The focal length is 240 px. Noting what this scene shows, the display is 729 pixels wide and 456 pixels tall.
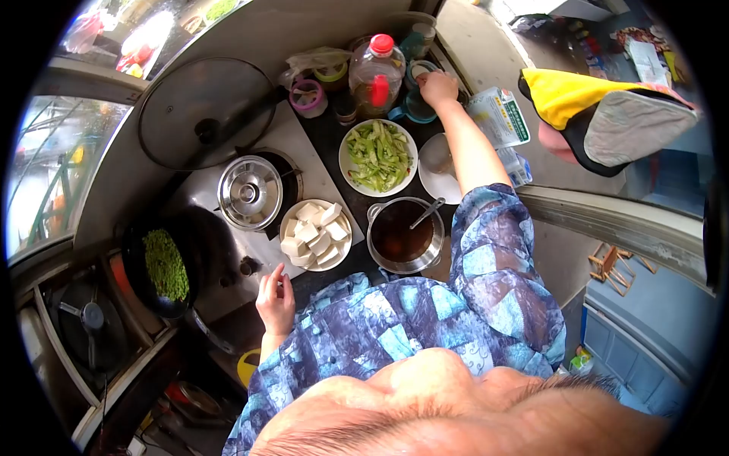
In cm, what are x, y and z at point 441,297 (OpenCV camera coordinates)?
(8.1, 7.0, 24.0)

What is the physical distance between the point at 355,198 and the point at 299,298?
1.096 ft

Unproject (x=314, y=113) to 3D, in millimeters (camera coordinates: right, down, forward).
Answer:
(-131, -298, 521)

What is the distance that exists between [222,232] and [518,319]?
2.420ft

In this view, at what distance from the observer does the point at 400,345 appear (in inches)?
8.95

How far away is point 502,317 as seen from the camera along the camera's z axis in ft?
0.584

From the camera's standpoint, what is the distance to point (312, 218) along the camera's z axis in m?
0.550

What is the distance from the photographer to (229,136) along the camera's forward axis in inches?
19.68

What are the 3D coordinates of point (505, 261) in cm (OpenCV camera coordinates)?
(15.1, 3.1, 22.1)

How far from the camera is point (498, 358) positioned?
159 millimetres

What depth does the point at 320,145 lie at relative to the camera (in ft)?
1.863

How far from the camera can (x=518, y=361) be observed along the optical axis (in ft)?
0.482

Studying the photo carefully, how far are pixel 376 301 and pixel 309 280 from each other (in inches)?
16.13

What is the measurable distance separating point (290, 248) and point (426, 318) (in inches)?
15.32

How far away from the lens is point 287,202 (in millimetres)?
547

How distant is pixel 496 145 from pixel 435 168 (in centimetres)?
17.7

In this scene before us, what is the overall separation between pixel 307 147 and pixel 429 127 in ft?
1.040

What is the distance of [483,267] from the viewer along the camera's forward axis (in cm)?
23.4
